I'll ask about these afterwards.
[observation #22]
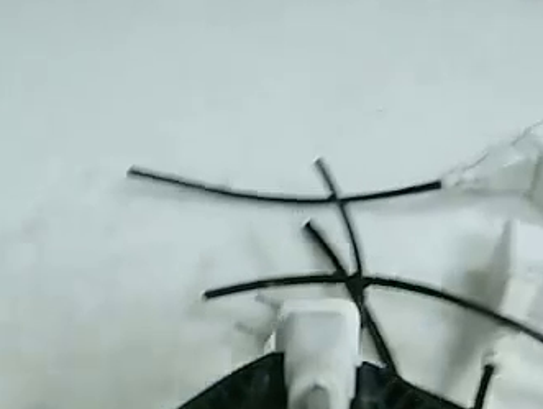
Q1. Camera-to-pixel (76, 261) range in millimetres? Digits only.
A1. 285

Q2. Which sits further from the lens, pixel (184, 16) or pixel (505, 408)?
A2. pixel (184, 16)

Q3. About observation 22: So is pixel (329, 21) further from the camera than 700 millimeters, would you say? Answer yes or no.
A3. no

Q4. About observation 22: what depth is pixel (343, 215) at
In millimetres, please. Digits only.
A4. 298

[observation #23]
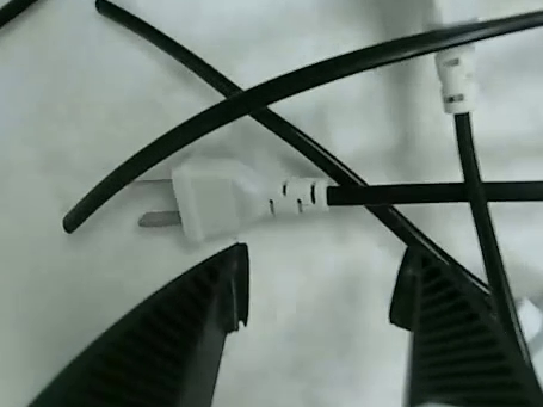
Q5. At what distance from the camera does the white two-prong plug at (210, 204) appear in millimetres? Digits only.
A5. 147

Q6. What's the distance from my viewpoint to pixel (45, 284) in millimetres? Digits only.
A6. 177

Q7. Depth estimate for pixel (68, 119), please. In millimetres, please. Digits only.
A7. 161

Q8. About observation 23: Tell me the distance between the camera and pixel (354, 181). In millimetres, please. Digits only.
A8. 139

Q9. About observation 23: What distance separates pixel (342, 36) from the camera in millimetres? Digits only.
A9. 138

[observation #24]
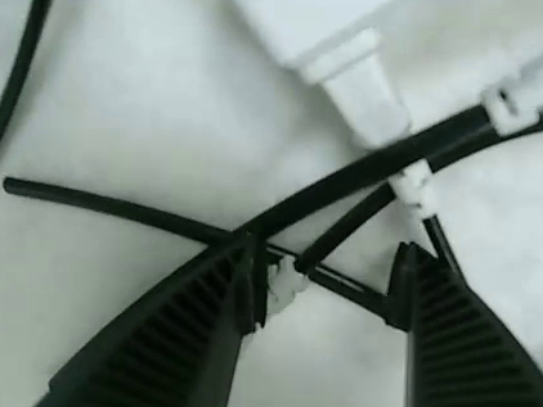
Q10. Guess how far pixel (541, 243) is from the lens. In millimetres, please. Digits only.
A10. 122

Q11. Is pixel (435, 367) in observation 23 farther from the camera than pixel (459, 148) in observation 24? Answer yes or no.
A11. no

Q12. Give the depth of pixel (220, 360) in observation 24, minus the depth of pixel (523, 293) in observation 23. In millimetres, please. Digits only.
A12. -36

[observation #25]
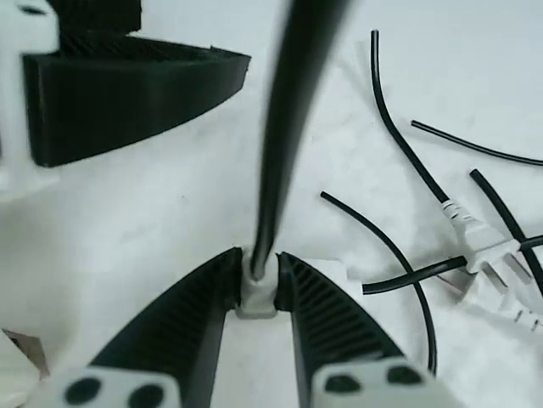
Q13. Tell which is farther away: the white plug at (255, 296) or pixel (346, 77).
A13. pixel (346, 77)

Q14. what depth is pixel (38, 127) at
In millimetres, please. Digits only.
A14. 85

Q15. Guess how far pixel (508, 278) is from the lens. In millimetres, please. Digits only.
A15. 196

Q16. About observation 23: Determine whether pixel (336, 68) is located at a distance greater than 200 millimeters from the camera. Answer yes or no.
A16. no

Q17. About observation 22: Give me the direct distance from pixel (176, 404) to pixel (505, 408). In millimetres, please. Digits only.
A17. 110

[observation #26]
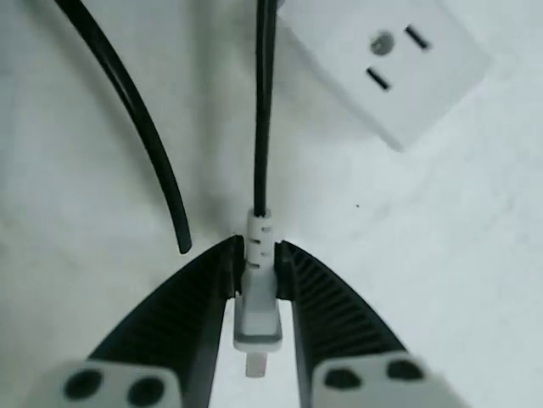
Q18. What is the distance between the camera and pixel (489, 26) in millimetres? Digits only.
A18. 111

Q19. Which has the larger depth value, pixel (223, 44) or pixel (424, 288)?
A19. pixel (424, 288)

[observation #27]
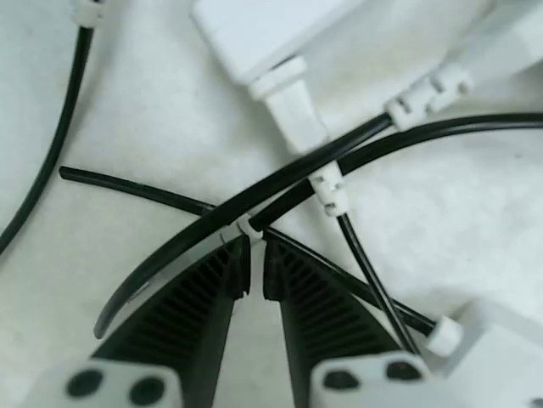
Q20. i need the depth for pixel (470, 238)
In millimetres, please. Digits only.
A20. 112

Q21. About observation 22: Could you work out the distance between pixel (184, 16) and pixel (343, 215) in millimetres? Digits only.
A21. 157

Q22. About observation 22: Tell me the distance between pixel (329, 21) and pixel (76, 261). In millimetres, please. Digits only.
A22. 188

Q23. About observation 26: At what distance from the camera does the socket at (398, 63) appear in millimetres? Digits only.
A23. 95

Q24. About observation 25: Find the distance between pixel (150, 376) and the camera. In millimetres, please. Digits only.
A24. 73

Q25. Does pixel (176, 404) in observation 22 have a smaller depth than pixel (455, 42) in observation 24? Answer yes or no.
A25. no

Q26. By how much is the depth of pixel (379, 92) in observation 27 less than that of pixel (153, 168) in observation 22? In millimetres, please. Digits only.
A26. 215

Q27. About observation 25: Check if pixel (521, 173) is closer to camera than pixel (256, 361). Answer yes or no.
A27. no

